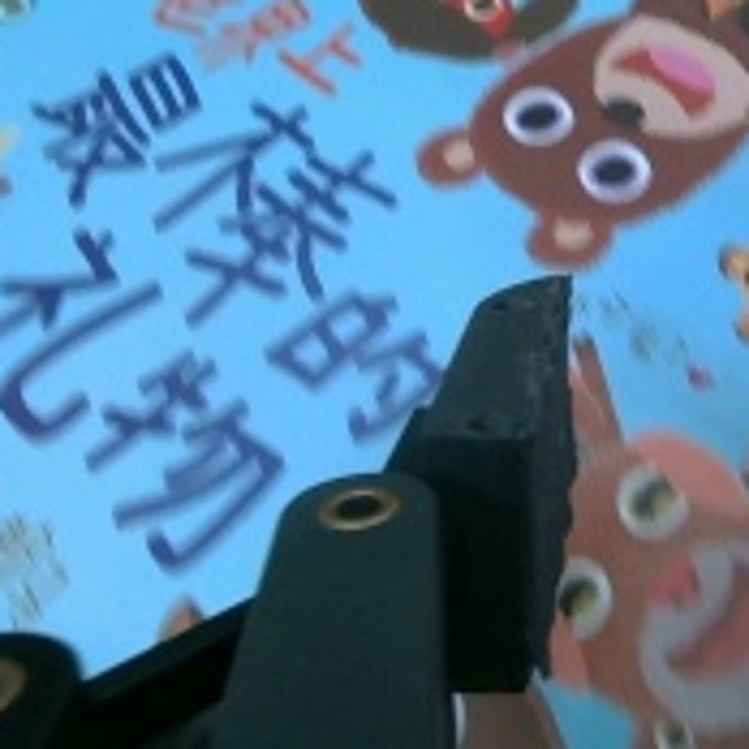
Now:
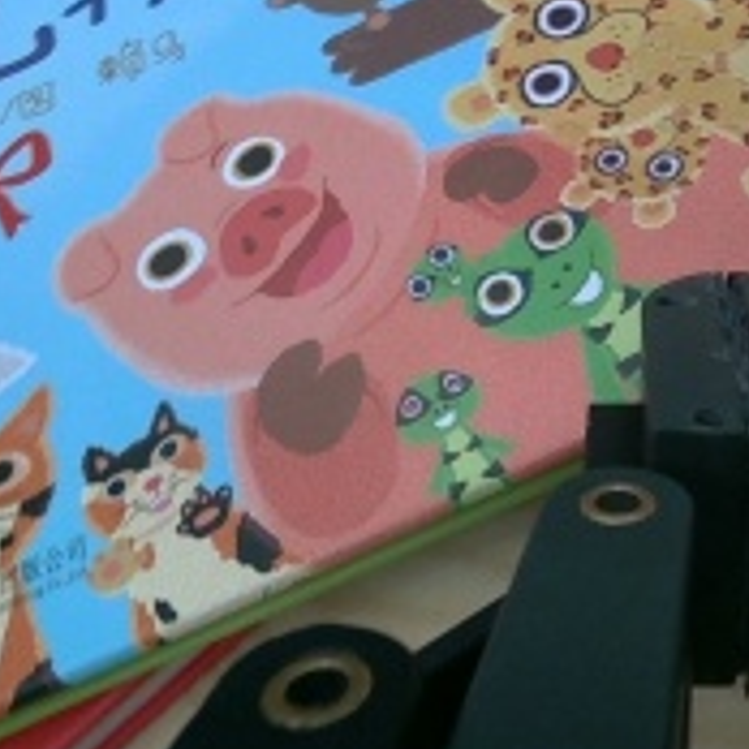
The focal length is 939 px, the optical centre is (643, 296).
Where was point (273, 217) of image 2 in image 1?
hidden
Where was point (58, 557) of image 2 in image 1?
hidden
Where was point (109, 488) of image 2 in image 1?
hidden
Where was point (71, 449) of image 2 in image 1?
hidden
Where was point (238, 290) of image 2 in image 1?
hidden
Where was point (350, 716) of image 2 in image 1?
on the gripper
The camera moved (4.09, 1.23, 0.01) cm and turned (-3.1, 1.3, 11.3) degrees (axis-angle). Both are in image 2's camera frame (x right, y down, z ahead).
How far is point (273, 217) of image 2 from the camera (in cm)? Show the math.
In image 1: hidden, so can't triangulate
Depth ~ 12.9 cm
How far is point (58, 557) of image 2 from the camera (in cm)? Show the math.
In image 1: hidden, so can't triangulate
Depth ~ 10.0 cm
